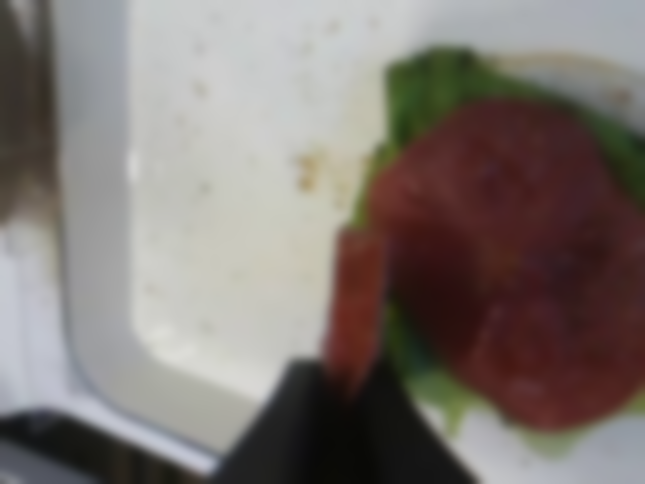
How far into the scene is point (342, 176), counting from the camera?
20.3 centimeters

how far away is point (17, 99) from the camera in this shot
24.1 centimeters

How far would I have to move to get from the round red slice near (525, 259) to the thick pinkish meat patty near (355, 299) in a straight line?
6.6 centimeters

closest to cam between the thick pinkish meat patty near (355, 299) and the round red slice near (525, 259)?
The thick pinkish meat patty

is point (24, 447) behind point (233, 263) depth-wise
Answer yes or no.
Yes

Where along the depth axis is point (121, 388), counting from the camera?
25.4 centimeters

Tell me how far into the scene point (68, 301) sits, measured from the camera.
24.1 centimeters

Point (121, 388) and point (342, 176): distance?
12.4 centimeters

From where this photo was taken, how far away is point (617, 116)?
14.9 centimeters

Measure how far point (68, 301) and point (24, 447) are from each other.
23.0 centimeters

